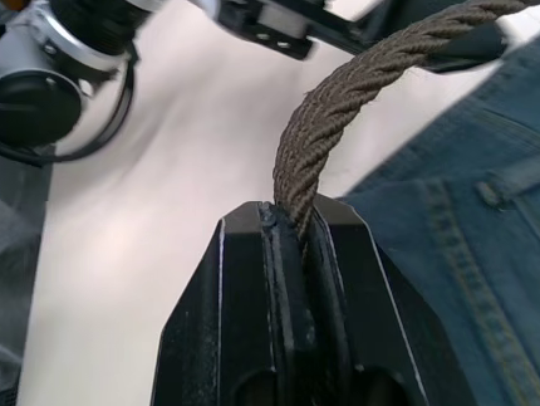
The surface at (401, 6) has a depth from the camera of 19.2 centimeters.
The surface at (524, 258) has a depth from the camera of 22.4 centimeters.
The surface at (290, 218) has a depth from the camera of 7.9 centimeters.
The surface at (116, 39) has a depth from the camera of 30.9 centimeters.
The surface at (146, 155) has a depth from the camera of 40.5 centimeters.
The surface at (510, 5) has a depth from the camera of 7.8 centimeters.
